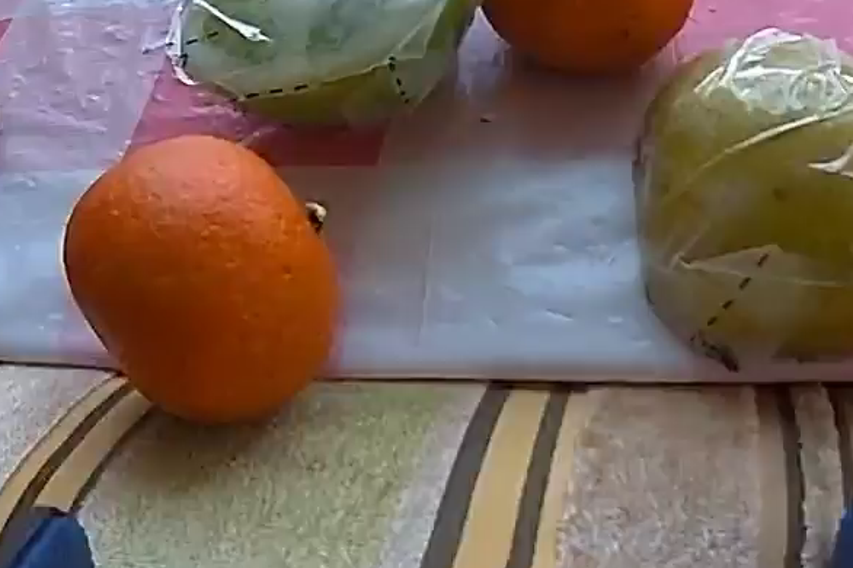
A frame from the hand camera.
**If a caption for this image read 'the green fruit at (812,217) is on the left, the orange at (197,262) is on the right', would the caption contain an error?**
Yes.

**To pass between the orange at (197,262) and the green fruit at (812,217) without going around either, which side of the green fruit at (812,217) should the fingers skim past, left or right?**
Left.

